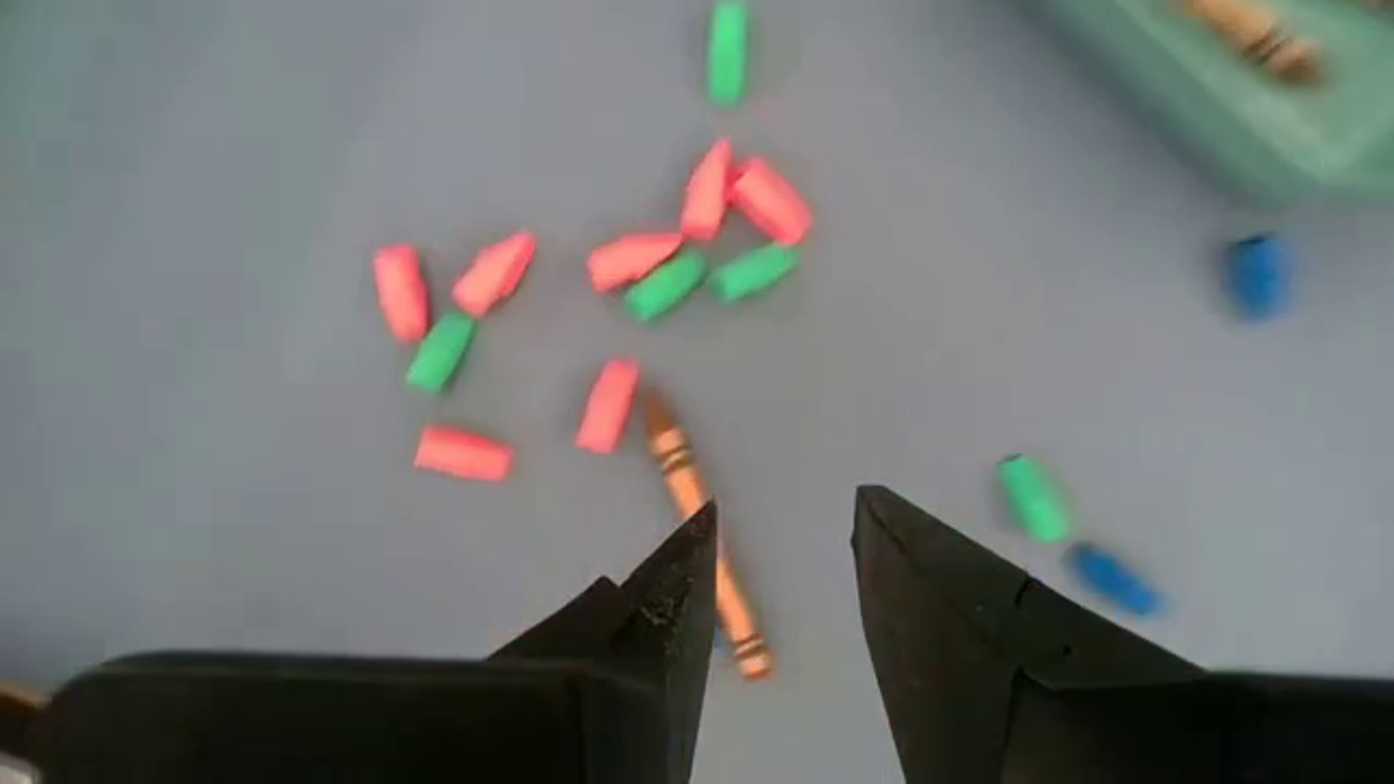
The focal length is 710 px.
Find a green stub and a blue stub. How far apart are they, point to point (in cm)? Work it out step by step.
Green stub: pixel (443, 347), depth ≈ 20.3 cm
Blue stub: pixel (1101, 569), depth ≈ 21.5 cm
Gap across the image ≈ 20.9 cm
Depth gap = 21.5 - 20.3 = 1.2 cm
Total distance = sqrt(gap across the image^2 + depth gap^2) = sqrt(20.9^2 + 1.2^2) = 20.9 cm
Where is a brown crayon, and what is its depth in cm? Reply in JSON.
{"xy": [669, 447], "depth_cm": 20.7}
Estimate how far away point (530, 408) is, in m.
0.21
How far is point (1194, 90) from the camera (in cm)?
18.2
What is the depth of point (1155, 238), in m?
0.21
